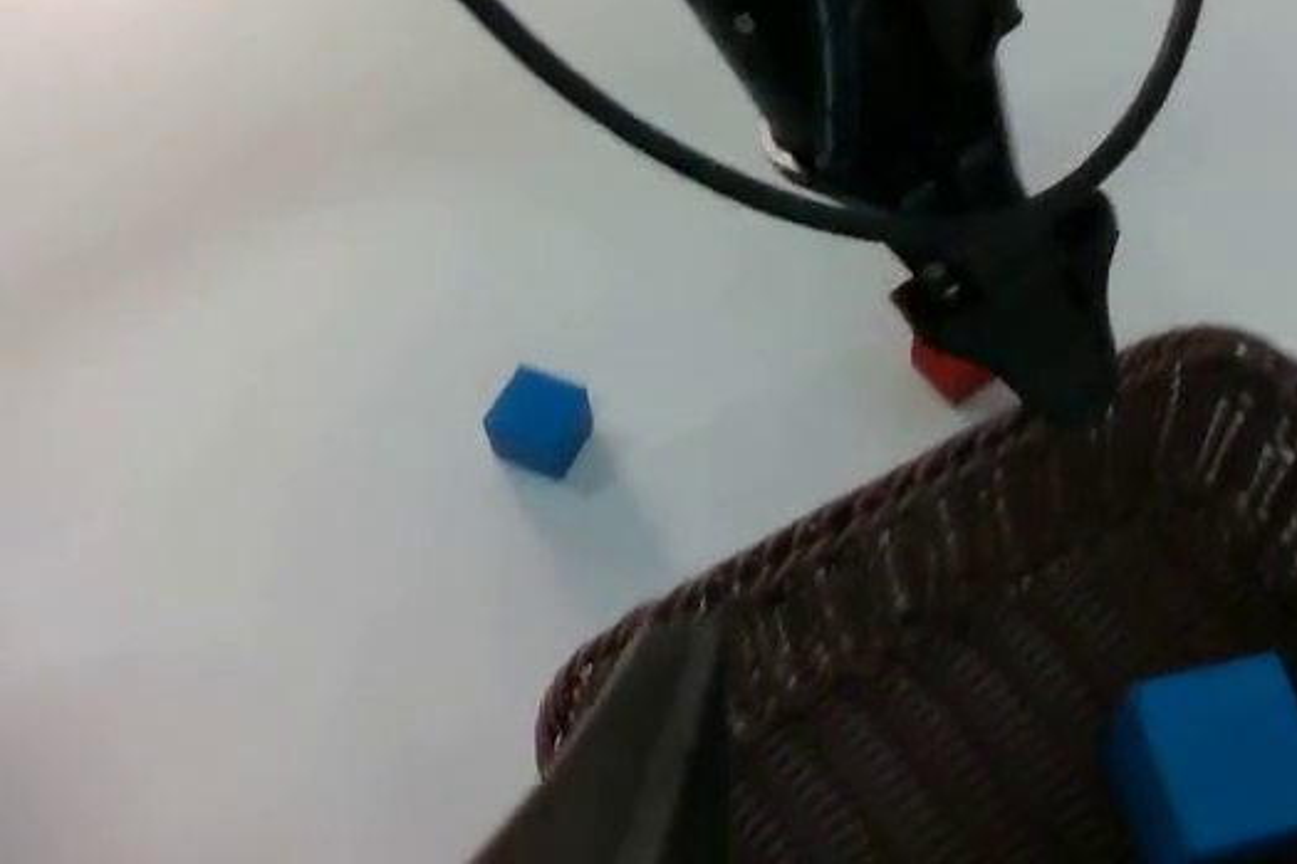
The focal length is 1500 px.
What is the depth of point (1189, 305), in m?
0.641
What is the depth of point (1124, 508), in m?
0.568
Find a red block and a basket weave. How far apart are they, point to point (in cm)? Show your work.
Red block: at (959, 380), depth: about 59.7 cm
Basket weave: at (936, 639), depth: about 53.6 cm
Difference across the image: about 9.1 cm
Depth difference = 59.7 - 53.6 = 6.1 cm
Distance = sqrt(difference across the image^2 + depth difference^2) = sqrt(9.1^2 + 6.1^2) = 11.0 cm
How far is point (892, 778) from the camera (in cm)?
50.7
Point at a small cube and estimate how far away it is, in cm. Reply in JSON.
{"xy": [1214, 758], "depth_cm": 45.5}
